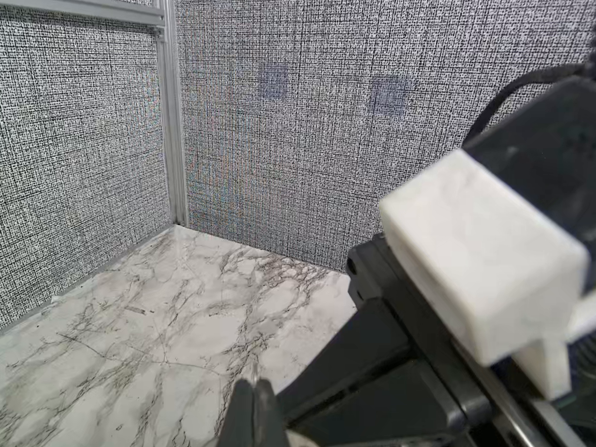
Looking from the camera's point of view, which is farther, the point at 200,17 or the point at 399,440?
the point at 200,17

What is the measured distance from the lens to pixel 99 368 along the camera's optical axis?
0.437 m

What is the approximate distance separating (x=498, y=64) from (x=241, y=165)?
511 millimetres

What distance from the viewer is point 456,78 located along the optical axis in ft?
1.920

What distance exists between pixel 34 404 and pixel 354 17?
75.2 centimetres

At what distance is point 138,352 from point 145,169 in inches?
17.30

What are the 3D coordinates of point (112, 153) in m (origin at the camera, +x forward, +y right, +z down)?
(0.653, -0.408, -0.143)

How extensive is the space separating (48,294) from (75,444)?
0.321 meters

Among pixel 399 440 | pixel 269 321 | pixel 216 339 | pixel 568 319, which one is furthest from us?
pixel 269 321

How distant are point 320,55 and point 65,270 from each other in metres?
0.647

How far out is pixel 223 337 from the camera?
52.2 centimetres

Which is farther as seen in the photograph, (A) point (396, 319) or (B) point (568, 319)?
(A) point (396, 319)

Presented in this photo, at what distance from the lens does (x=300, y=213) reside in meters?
0.775

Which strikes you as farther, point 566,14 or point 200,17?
point 200,17

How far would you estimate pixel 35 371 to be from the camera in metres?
0.417

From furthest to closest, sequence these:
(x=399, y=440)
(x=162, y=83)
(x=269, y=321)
(x=162, y=83) → (x=269, y=321) → (x=399, y=440)

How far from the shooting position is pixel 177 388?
431mm

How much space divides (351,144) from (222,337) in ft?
1.407

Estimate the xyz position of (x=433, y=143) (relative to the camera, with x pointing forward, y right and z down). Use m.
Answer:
(0.634, 0.241, -0.138)

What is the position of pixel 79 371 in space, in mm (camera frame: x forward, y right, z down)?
(428, -315, 200)

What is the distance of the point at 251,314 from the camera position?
1.885 feet

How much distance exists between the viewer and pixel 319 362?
0.424ft

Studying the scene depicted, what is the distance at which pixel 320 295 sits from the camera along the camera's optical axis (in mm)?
645
